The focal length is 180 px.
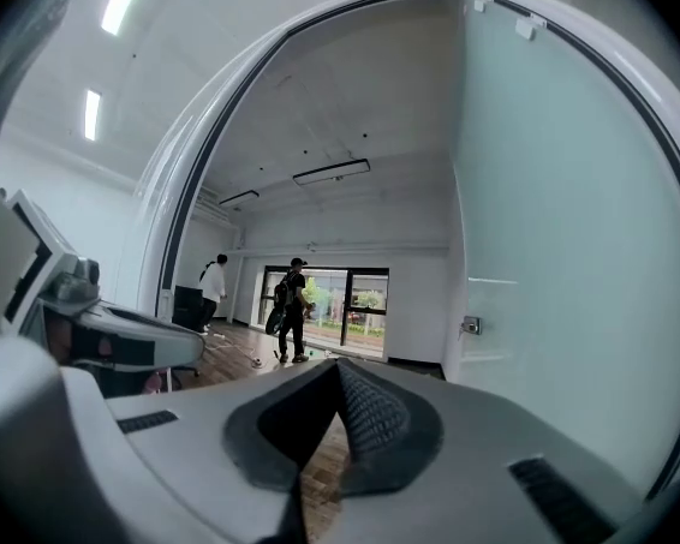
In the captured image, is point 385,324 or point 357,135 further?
point 385,324

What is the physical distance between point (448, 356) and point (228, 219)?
620.1 cm

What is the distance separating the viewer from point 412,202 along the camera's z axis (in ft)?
10.608

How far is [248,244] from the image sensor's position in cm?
516.0

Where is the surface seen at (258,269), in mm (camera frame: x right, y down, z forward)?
(-2338, -69, 4918)

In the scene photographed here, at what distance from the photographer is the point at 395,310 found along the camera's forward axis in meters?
3.287

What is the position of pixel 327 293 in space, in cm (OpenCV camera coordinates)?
(-29.8, 51.3, 423.4)

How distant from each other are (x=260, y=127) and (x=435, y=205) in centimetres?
327.0

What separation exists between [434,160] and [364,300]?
2.918 meters

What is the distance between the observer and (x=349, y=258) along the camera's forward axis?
154.22 inches

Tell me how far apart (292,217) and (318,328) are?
287.2 cm

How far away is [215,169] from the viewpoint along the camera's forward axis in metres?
3.148

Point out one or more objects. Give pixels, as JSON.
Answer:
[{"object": "door", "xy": [562, 245]}]

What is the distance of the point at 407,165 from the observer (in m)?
2.621

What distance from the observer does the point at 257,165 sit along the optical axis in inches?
119.60

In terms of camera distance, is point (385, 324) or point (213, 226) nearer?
point (385, 324)

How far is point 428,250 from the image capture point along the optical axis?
3.111 meters

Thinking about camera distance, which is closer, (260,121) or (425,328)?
(260,121)
